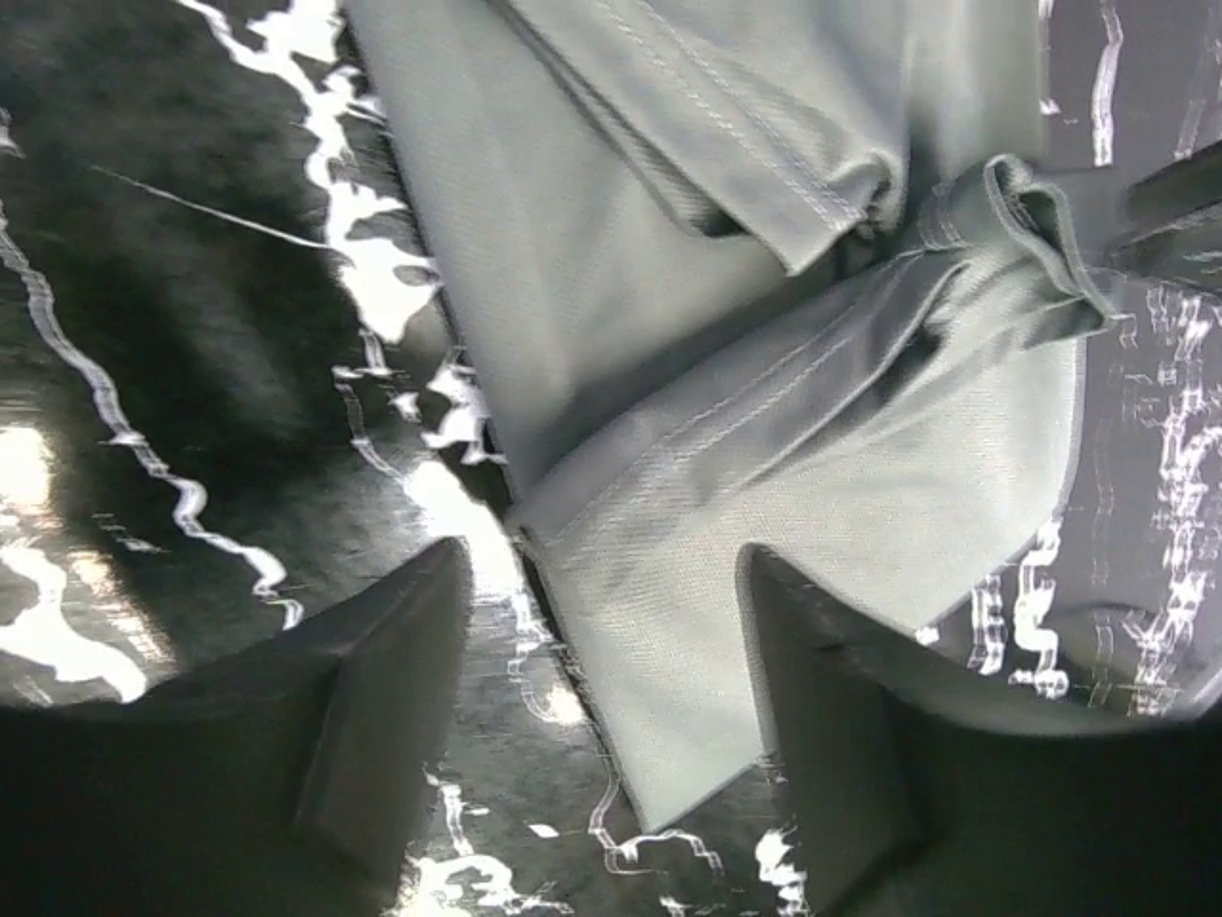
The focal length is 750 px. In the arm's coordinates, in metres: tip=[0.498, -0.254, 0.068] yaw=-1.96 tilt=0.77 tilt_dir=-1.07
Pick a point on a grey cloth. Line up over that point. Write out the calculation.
Grey cloth: at (669, 190)
Going straight down, the gripper lands at: (541, 517)
Gap right in the image ≈ 0.045 m
Gap up in the image ≈ 0.074 m
Image right, in the arm's axes = (cos(yaw), sin(yaw)) = (cos(-1.96), sin(-1.96)) = (-0.379, -0.925)
Image up, in the arm's axes = (-sin(yaw), cos(yaw)) = (0.925, -0.379)
Move = gap right × image right + gap up × image up = 0.045 × (-0.379, -0.925) + 0.074 × (0.925, -0.379) = (0.051, -0.070) m
Target = tip + move = (0.498, -0.254) + (0.051, -0.070) = (0.549, -0.324) m
Distance to move = √(0.051² + (-0.070)²) = 0.087 m
Already lined up (within 0.02 m)? 0.087 ≥ 0.02, so no
